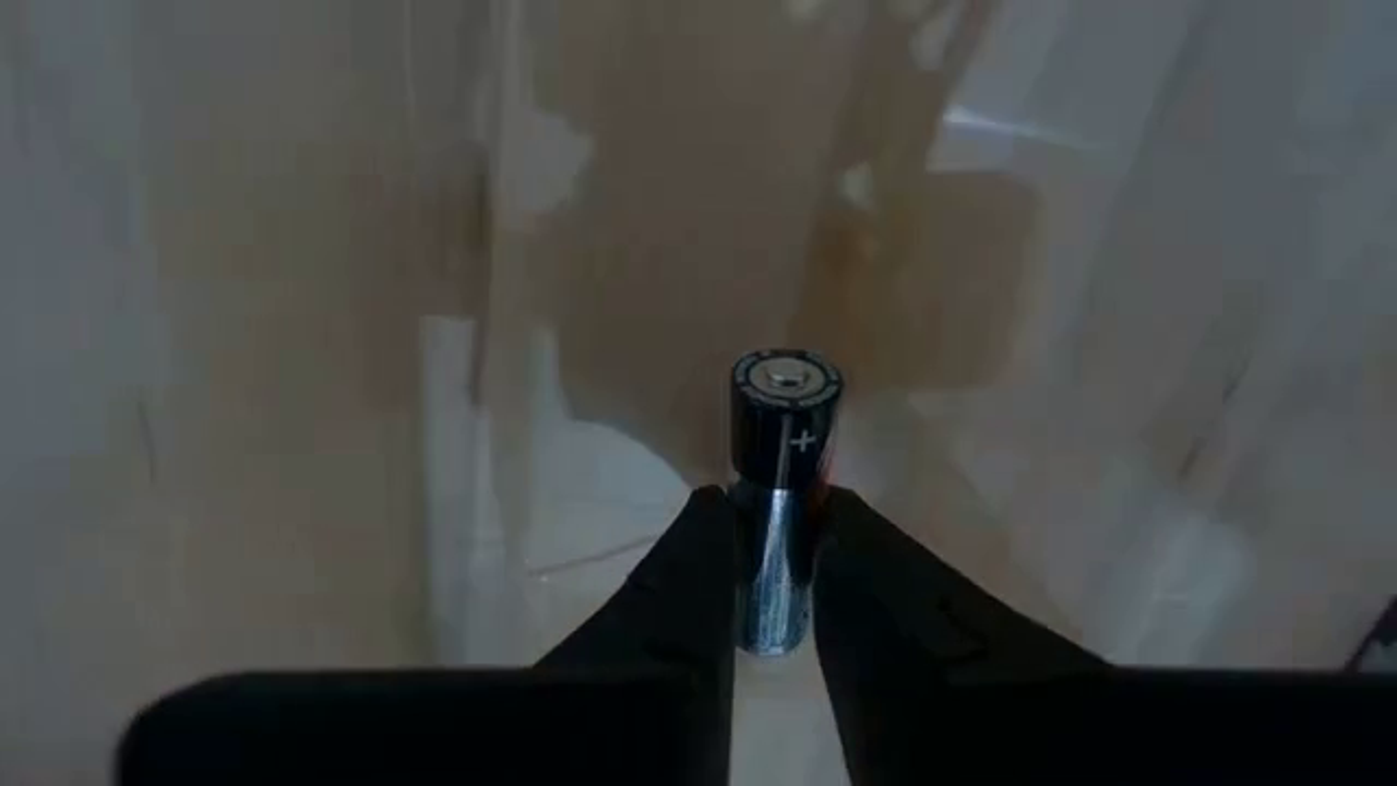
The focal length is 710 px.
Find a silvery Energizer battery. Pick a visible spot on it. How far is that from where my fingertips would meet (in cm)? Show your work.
Where the fingertips would meet: pixel (768, 523), depth: about 11.0 cm
Silvery Energizer battery: pixel (789, 385), depth: about 9.0 cm
Forward = object depth - fingertip depth = 9.0 - 11.0 = -2.0 cm
Right of the fingertips: about 0.1 cm
Down from the fingertips: about -2.1 cm
Distance = sqrt(forward^2 + right^2 + down^2) = sqrt((-2.0)^2 + 0.1^2 + (-2.1)^2) = 2.9 cm
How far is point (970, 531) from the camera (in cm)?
13.9
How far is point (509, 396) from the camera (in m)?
0.114
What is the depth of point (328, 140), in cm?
9.7
